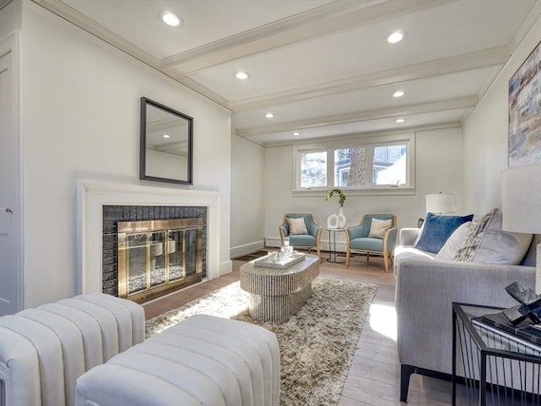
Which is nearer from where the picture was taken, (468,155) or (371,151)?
(468,155)

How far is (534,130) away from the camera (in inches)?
70.4

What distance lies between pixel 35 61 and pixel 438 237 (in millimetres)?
3844

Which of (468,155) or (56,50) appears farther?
(468,155)

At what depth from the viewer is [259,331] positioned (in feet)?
3.65

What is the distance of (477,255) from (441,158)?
3776 millimetres

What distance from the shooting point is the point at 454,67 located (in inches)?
103

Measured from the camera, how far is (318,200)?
17.9 ft

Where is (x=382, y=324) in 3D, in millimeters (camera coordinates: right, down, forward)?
(944, 1018, 2106)

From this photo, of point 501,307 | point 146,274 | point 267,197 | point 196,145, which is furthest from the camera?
point 267,197

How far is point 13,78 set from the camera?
6.32 ft

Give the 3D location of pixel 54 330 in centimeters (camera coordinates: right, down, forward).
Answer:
(-91, 54, 113)

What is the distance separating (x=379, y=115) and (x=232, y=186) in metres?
2.83

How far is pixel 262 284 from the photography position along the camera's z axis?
6.95 feet

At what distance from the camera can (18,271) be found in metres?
1.92

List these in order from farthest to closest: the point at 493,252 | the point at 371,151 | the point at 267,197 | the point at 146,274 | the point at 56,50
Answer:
the point at 267,197 > the point at 371,151 > the point at 146,274 > the point at 56,50 > the point at 493,252

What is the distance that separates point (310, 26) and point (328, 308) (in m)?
2.48

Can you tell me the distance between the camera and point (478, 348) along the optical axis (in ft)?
2.69

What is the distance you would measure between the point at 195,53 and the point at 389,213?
13.5 ft

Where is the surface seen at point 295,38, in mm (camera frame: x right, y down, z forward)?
(221, -1430, 2223)

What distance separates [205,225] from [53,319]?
226 cm

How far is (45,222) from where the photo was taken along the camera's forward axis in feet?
6.55
